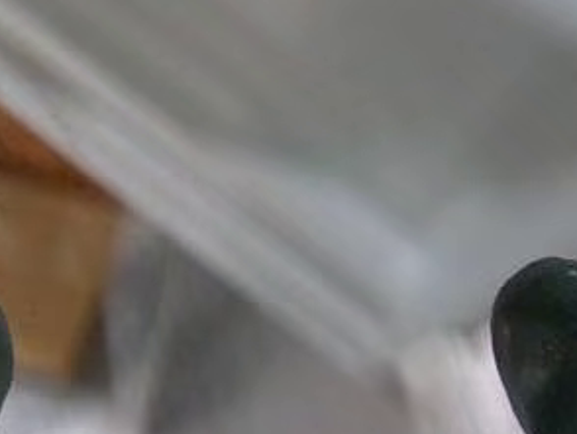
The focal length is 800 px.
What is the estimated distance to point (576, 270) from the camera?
9.7cm

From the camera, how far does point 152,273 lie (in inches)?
29.39

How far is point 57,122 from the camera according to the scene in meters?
0.460

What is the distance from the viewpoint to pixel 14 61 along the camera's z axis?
429 mm

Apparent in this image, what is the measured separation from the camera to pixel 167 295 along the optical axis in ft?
2.426

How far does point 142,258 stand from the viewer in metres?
0.753

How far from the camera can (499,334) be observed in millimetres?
107

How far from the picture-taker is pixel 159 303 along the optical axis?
73.5 cm
